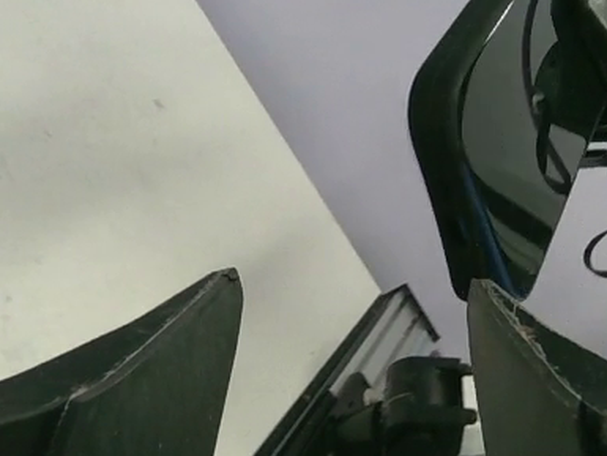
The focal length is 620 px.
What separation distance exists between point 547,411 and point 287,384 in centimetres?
53.7

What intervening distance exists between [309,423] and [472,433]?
6.03 inches

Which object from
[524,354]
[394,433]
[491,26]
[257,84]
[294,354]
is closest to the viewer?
[524,354]

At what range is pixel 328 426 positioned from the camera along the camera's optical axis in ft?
1.92

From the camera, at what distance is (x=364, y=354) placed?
0.71 metres

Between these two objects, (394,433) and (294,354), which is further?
(294,354)

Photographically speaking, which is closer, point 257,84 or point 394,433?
point 394,433

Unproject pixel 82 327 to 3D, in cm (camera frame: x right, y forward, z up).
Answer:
(-15.7, 46.3, -7.1)

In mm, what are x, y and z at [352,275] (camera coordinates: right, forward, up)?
(62, 777, -59)

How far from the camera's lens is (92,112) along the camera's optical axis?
566mm

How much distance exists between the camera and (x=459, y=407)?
501mm

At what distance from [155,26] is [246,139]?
158 mm

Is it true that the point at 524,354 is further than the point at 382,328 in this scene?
No

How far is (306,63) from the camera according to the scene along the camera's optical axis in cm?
81.3

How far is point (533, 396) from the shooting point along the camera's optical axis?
8.5cm

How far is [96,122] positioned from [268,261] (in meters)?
0.21

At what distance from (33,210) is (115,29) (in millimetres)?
252

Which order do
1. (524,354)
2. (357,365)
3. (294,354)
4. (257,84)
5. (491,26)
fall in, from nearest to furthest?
(524,354) → (491,26) → (294,354) → (357,365) → (257,84)

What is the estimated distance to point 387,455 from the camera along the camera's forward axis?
52.6cm

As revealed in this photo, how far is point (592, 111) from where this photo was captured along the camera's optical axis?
0.21 metres

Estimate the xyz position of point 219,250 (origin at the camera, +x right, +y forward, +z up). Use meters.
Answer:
(-0.079, 0.611, -0.021)

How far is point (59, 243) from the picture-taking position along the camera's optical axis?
0.48m

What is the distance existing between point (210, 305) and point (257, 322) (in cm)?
48.3
